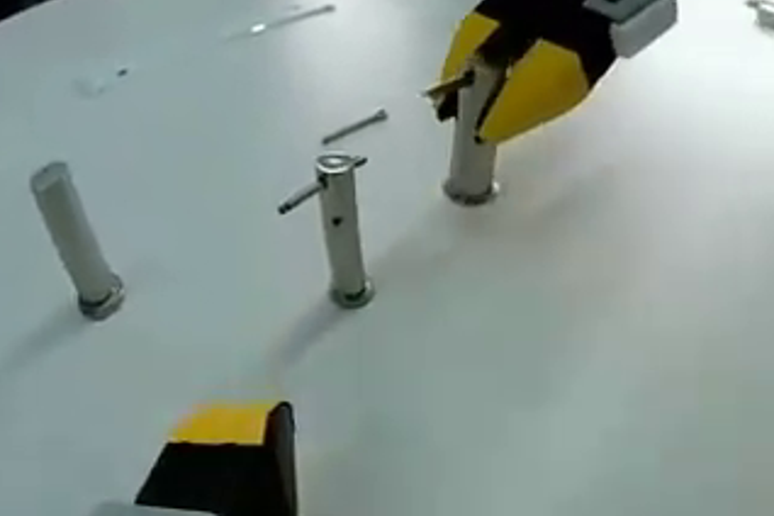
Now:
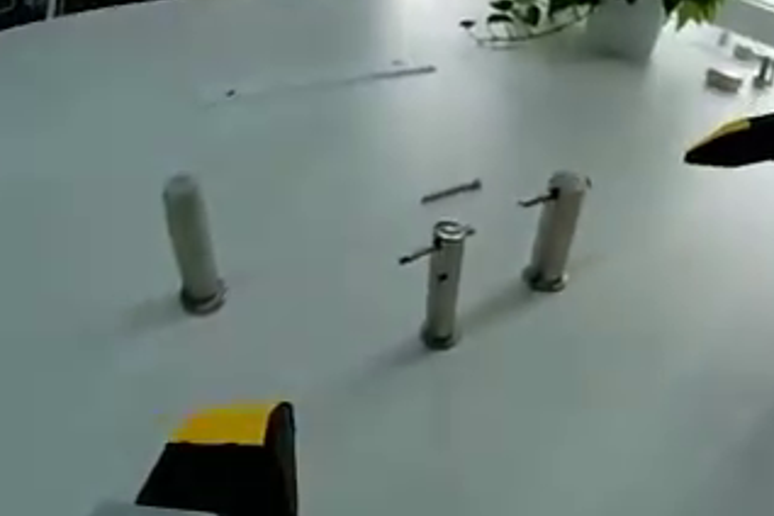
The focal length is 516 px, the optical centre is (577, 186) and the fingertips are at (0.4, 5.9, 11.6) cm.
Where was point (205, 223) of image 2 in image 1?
[81, 212]
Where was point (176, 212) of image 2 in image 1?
[51, 209]
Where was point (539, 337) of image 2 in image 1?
[467, 267]
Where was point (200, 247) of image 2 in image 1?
[82, 241]
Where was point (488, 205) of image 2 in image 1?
[395, 133]
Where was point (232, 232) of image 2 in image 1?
[124, 219]
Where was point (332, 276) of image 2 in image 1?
[230, 244]
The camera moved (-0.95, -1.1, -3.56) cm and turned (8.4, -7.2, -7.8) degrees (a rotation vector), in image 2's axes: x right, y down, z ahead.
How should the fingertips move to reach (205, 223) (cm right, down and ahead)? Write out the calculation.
Match in image 1: (81, 212)
Lens distortion: too large to triangulate
Depth ≈ 18.9 cm
Right of the camera ≈ -16.9 cm
Down from the camera ≈ 1.7 cm
From the fingertips = (right, down, depth) - fingertips = (-16.9, 1.7, 18.9) - (0.4, 5.9, 11.6) = (-17.3, -4.2, 7.3) cm
Between the fingers? no
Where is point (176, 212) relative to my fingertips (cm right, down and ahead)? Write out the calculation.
Match in image 1: (51, 209)
Lens distortion: too large to triangulate
Depth ≈ 17.2 cm
Right of the camera ≈ -17.2 cm
Down from the camera ≈ 1.1 cm
From the fingertips = (right, down, depth) - fingertips = (-17.2, 1.1, 17.2) - (0.4, 5.9, 11.6) = (-17.6, -4.8, 5.6) cm
Between the fingers? no
